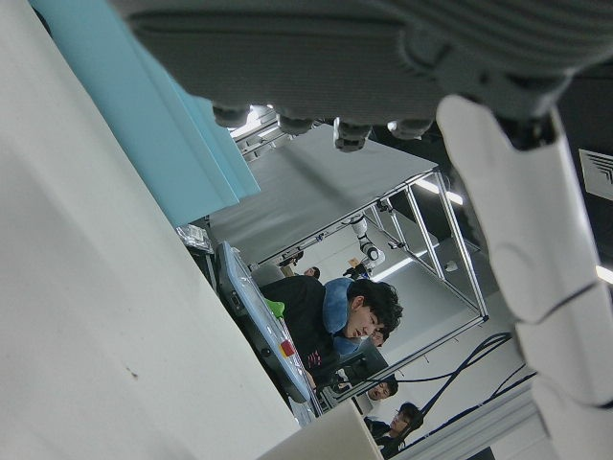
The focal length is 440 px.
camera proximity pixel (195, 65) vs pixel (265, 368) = pixel (195, 65)
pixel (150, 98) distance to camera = 51.1 cm
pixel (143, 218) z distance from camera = 45.0 cm
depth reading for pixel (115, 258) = 32.6 cm
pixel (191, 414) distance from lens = 31.3 cm
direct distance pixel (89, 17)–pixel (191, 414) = 42.8 cm
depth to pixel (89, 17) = 48.1 cm
